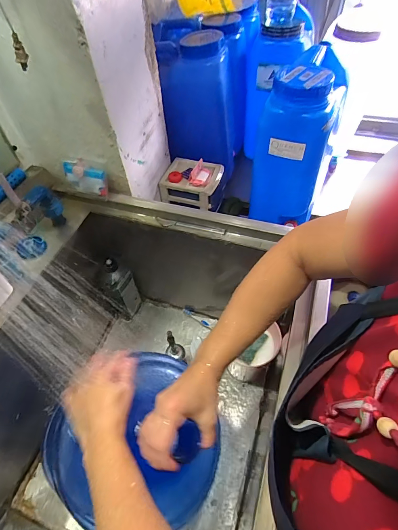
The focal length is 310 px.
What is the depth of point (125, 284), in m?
0.88
